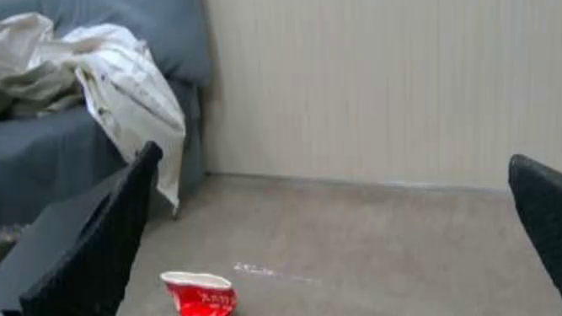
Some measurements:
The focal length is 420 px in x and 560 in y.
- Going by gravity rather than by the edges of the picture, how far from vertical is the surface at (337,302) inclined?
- 90 deg
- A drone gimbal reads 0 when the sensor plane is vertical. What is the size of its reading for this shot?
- 16 deg
